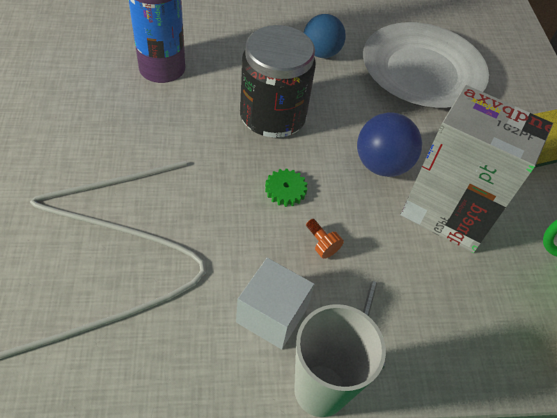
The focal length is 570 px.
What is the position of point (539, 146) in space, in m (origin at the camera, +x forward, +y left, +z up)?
(0.505, -0.233, 0.056)

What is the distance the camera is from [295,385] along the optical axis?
0.485 meters

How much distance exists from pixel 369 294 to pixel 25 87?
484 millimetres

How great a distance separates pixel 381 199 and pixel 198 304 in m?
0.239

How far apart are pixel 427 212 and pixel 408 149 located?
71mm

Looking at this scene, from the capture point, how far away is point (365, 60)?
2.472 ft

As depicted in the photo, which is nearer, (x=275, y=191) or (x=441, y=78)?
(x=275, y=191)

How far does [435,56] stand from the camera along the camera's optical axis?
793 mm

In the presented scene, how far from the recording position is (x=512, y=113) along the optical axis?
526 millimetres

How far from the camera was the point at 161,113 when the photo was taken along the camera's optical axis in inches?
27.19

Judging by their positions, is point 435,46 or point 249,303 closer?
point 249,303

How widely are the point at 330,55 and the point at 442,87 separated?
15.6cm

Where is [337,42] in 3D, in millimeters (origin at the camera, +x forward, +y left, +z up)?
(740, -77, 217)

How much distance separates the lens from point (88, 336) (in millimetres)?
522

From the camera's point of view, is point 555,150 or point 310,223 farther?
point 555,150

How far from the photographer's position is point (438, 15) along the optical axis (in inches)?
33.68

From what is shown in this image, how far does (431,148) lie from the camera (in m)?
0.539
